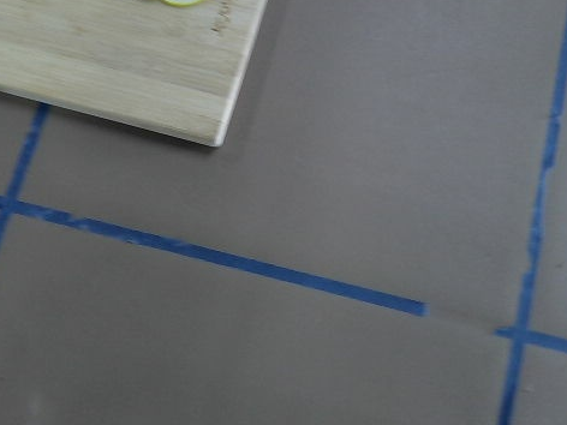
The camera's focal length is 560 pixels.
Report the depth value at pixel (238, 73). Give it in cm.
42.5
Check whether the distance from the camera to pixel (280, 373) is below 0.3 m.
Nope.
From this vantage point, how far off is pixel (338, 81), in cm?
44.5
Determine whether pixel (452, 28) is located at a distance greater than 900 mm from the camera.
Nope.
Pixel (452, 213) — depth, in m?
0.430
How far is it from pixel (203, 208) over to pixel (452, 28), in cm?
25.4
